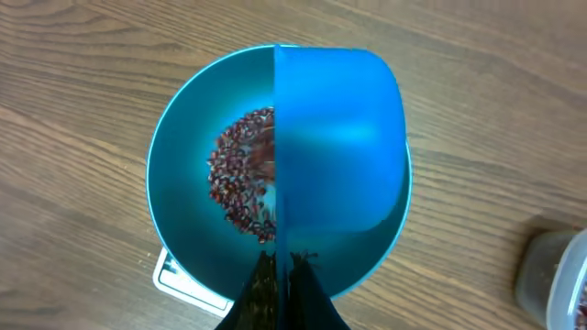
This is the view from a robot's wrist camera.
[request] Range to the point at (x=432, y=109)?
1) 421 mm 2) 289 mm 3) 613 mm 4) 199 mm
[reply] 2
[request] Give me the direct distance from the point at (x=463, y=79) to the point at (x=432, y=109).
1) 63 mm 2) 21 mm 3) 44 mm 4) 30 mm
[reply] 3
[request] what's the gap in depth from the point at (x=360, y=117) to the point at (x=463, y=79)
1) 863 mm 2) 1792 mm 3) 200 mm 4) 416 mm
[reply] 3
